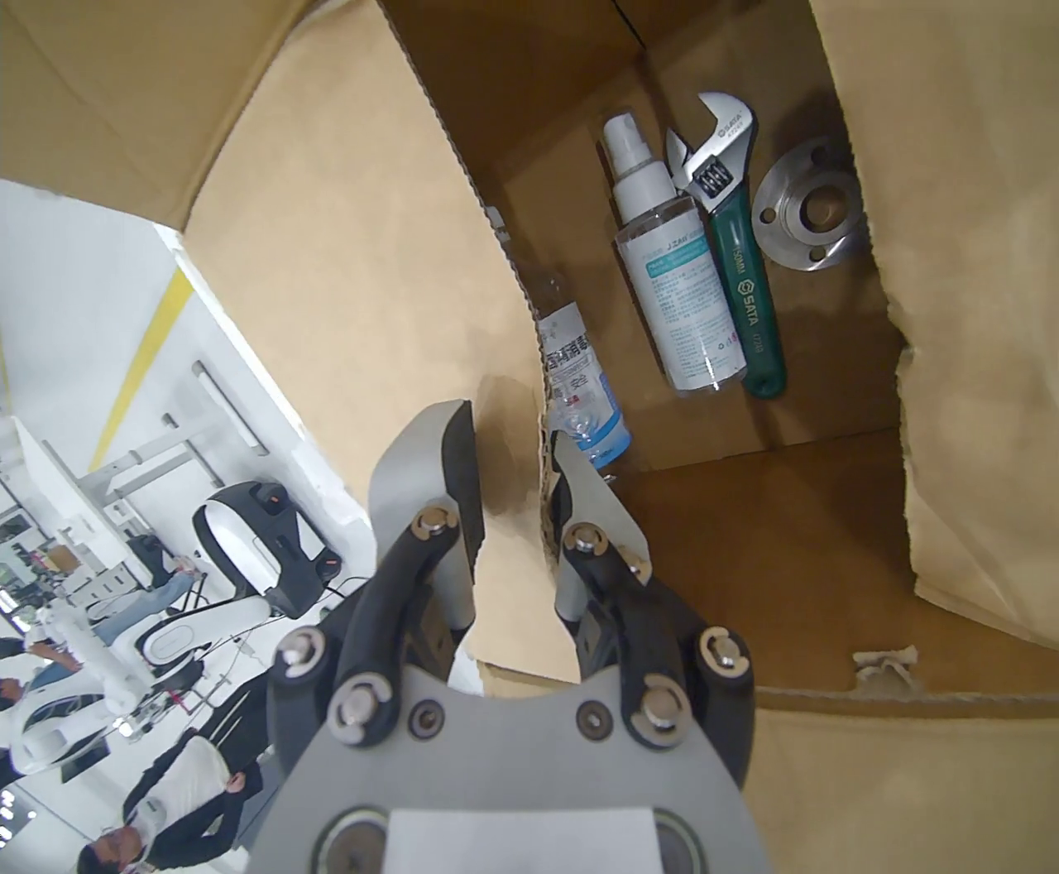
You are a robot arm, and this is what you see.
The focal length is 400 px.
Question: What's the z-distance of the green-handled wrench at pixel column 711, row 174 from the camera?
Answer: Roughly 17.7 centimeters.

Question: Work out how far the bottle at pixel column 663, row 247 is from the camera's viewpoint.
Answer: Close to 18.8 centimeters.

